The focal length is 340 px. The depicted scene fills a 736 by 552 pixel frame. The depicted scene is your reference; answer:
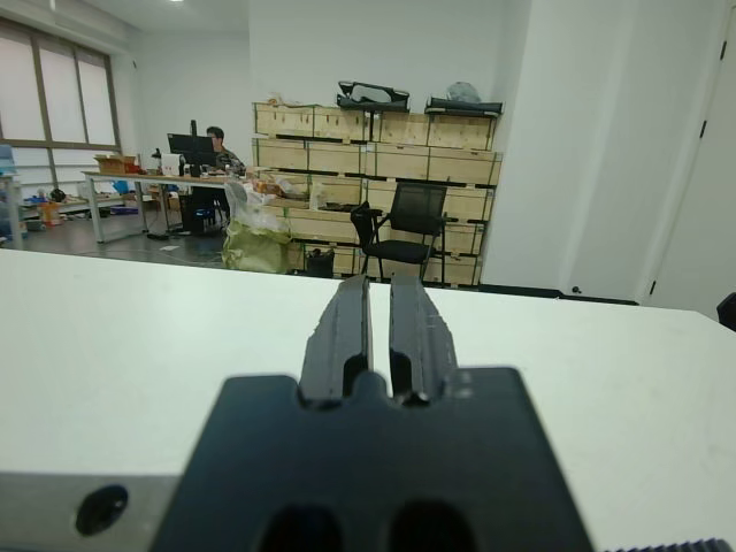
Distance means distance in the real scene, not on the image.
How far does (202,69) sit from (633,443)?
5257 millimetres

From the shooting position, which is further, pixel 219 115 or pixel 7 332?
pixel 219 115

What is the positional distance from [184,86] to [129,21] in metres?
0.95

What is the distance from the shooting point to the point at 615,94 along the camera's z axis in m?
2.14

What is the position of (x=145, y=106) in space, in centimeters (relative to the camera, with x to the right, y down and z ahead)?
(-301.1, -242.9, 433.0)

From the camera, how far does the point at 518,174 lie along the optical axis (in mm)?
2408

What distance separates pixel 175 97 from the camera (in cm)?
420.7

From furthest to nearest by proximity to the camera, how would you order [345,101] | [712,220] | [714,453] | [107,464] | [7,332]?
[345,101] → [712,220] → [7,332] → [714,453] → [107,464]

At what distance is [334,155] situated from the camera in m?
2.77

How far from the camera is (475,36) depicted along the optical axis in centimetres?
269.1

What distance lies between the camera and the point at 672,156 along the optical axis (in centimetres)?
216.1

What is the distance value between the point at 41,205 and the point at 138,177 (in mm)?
1620

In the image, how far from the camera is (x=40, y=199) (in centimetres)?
363.6

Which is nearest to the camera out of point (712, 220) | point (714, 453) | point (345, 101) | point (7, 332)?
point (714, 453)

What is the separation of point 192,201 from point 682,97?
4.29m

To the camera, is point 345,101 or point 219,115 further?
point 219,115

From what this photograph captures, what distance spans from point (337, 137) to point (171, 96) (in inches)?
116.46

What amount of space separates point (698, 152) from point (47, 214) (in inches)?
222.72

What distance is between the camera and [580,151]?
2280 mm

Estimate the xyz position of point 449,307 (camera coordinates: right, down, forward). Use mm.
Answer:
(108, 19, 533)

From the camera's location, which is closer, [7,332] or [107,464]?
[107,464]

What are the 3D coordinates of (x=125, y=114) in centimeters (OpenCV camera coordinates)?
(-335.5, -239.2, 444.3)

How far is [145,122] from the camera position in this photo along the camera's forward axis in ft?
14.41
